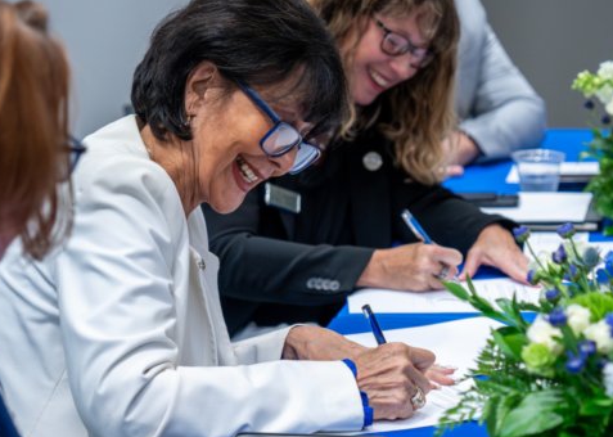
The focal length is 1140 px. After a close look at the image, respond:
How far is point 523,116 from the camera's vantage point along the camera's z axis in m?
4.01

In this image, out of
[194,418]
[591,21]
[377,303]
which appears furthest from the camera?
[591,21]

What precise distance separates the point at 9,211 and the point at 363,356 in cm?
86

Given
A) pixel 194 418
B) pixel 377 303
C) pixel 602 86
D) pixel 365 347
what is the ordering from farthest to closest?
pixel 602 86
pixel 377 303
pixel 365 347
pixel 194 418

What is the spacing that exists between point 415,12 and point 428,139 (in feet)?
1.24

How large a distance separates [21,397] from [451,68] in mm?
1739

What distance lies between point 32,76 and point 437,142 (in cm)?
211

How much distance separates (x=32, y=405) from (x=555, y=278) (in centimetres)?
81

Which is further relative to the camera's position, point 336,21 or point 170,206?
point 336,21

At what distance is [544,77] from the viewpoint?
21.8ft

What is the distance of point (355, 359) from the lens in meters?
1.88

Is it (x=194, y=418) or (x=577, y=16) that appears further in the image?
(x=577, y=16)

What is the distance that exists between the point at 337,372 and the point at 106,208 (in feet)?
1.38

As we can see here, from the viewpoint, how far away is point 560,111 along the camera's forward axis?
6705 millimetres

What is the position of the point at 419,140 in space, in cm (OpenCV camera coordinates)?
(31, -21, 312)

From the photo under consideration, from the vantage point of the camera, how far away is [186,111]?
6.13 ft

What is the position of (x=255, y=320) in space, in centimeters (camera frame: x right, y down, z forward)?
(-13, 26, 288)

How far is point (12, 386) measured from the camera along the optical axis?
1.74 metres

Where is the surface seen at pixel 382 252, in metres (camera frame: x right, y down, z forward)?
(0.17, 0.08, 2.60)

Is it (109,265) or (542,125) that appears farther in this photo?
(542,125)

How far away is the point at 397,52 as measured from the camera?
9.51 ft

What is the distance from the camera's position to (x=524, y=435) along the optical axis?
127cm

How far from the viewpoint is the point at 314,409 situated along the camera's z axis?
1645mm
